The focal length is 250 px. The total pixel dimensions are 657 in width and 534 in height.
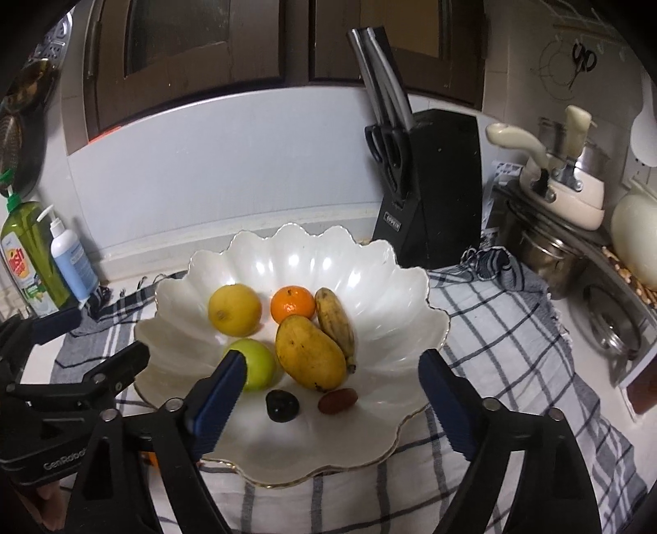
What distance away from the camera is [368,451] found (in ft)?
0.418

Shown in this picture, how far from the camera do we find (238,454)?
13.7 centimetres

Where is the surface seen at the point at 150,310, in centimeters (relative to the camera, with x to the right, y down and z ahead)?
(-25.6, 4.0, 29.0)

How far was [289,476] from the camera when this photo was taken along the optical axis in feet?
0.368

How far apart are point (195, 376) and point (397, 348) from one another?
0.638 feet

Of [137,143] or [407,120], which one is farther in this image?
[137,143]

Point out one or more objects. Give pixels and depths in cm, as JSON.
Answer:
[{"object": "lemon", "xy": [234, 308], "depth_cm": 23.3}, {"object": "tangerine", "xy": [293, 304], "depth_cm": 24.9}, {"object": "red-brown date", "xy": [337, 400], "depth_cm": 19.0}, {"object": "black knife block", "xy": [431, 184], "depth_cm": 26.6}, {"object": "banana", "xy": [336, 324], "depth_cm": 24.3}, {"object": "mango", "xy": [310, 353], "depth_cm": 20.2}]

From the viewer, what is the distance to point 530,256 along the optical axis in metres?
0.305

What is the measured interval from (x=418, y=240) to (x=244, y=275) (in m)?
0.227

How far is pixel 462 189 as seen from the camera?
0.279 meters

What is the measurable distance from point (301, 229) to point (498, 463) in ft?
1.014

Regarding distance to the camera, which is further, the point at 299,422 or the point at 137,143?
the point at 137,143

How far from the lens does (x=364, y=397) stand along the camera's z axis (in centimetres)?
20.4

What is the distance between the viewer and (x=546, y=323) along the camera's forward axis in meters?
0.259

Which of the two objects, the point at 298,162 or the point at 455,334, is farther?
the point at 298,162

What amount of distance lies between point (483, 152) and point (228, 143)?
390mm

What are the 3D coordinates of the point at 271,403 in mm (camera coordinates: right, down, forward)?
(-49, 98, 185)

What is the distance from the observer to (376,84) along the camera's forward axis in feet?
0.739
